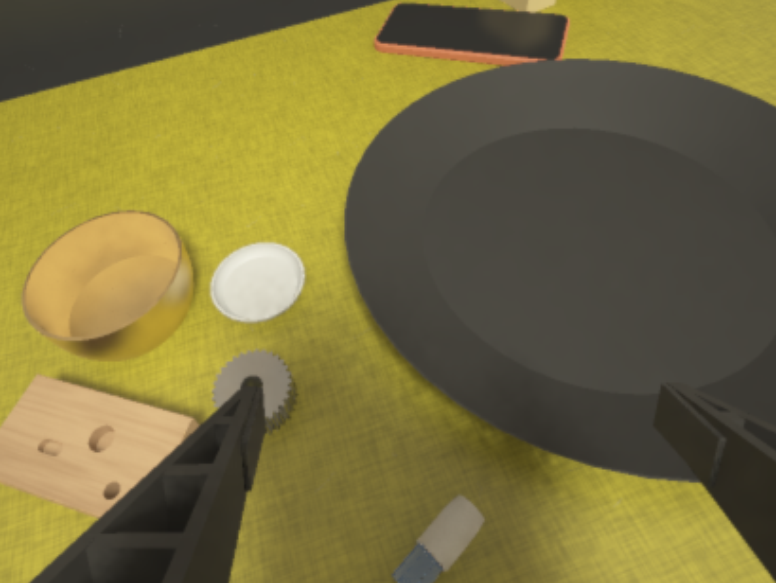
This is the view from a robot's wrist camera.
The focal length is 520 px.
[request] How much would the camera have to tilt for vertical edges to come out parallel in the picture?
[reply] Approx. 56°
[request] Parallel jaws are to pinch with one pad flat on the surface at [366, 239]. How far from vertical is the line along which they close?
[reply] Approx. 31°
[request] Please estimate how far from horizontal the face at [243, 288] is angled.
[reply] Approx. 0°
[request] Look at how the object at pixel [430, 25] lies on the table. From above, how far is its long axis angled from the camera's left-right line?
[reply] Approx. 18°
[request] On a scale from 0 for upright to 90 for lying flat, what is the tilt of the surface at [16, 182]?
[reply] Approx. 90°
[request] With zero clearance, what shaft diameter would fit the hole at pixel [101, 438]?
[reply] Approx. 1cm
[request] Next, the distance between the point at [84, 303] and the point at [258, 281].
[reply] Approx. 10cm
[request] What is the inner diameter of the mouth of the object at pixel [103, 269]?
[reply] Approx. 8cm
